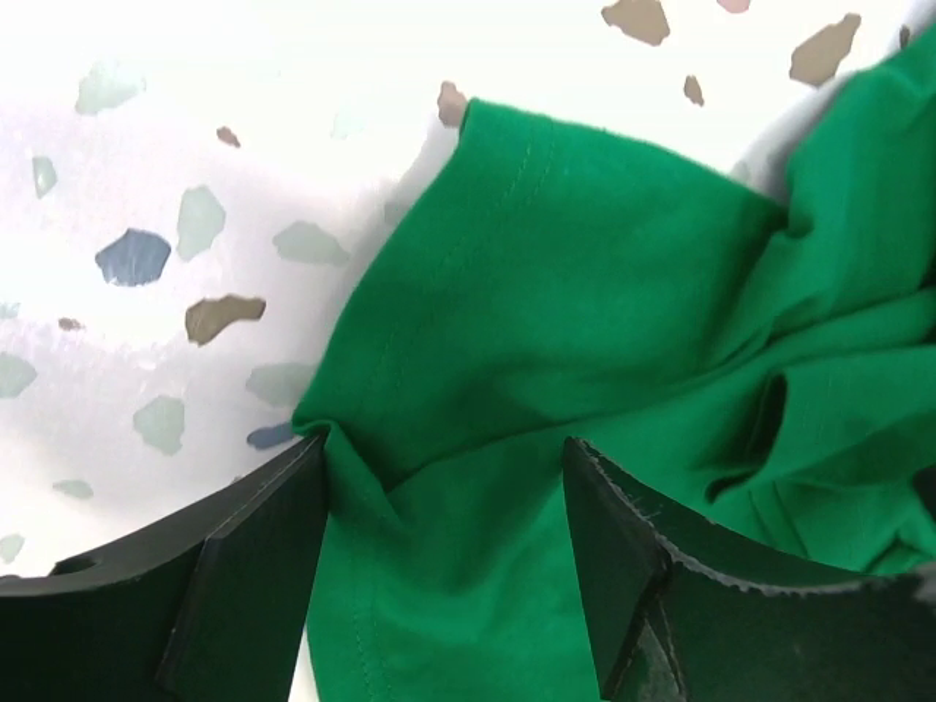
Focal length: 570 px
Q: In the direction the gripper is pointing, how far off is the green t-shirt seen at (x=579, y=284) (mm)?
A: 35 mm
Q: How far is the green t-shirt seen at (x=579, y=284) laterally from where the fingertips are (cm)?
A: Right by 3.6 cm
